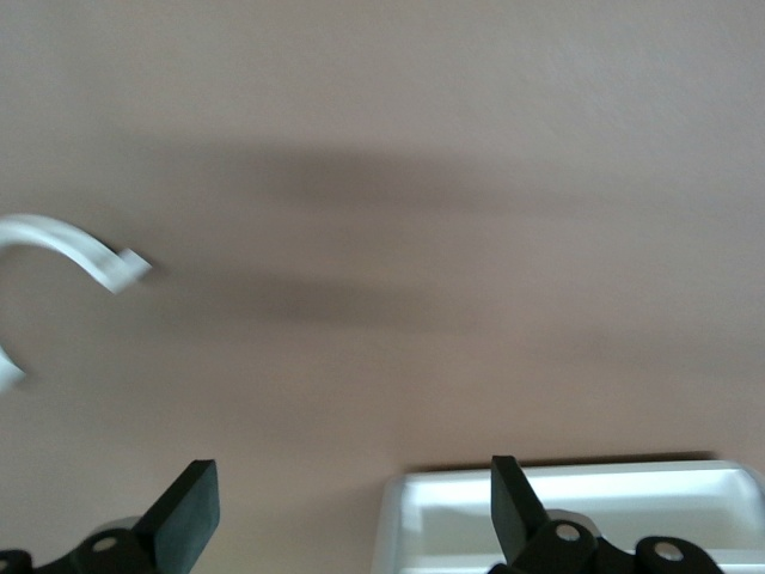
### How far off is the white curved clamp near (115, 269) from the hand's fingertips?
281 mm, roughly.

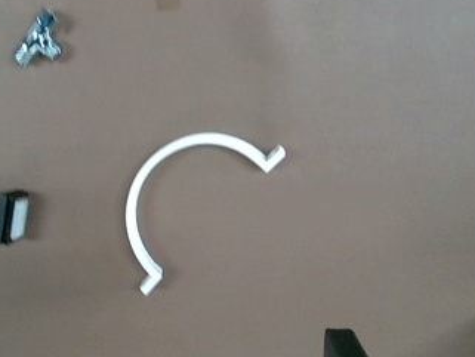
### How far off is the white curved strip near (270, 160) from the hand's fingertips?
410 mm, roughly.

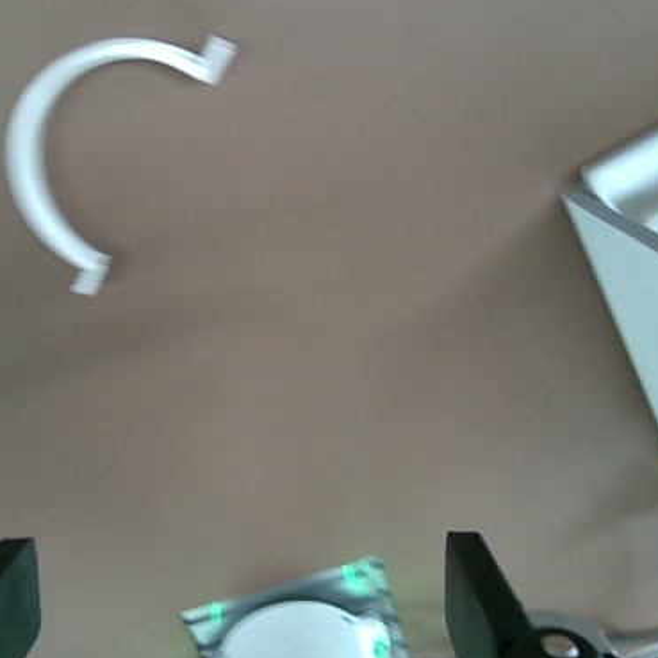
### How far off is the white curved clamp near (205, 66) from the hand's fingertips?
350 mm, roughly.

